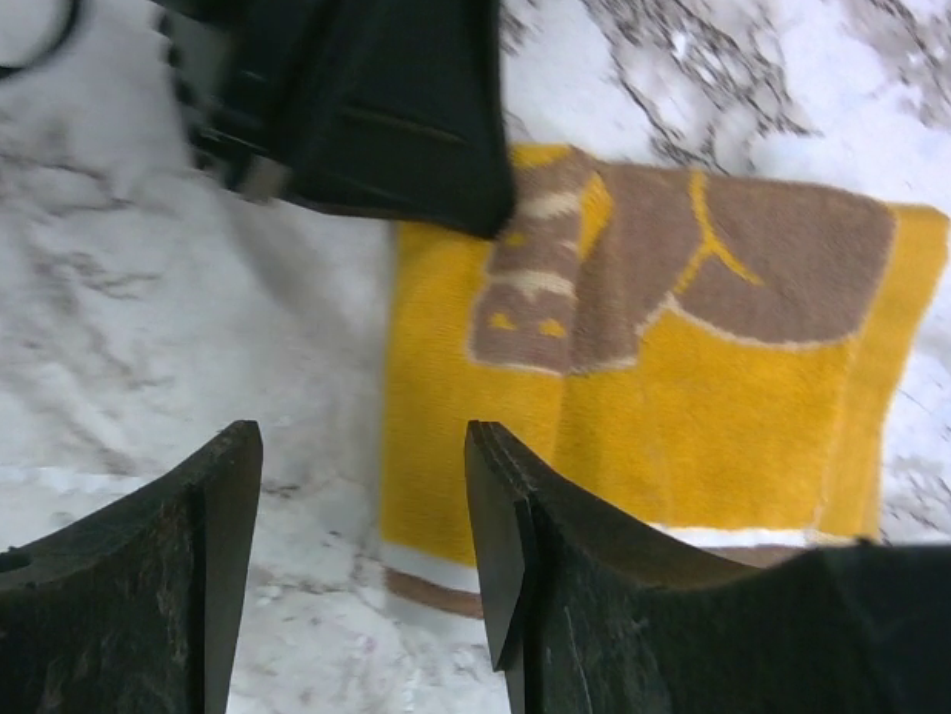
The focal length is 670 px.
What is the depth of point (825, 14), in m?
0.225
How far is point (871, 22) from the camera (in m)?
0.226
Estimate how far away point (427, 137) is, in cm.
16.1
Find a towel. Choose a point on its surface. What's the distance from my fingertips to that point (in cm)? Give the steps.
Where the fingertips would meet: pixel (365, 435), depth ≈ 14.9 cm
Towel: pixel (674, 325), depth ≈ 20.7 cm
Forward = object depth - fingertip depth = 20.7 - 14.9 = 5.8 cm
Right of the fingertips ≈ 9.4 cm
Down from the fingertips ≈ -2.7 cm
Distance = √(forward² + right² + down²) = √(5.8² + 9.4² + (-2.7)²) = 11.4 cm
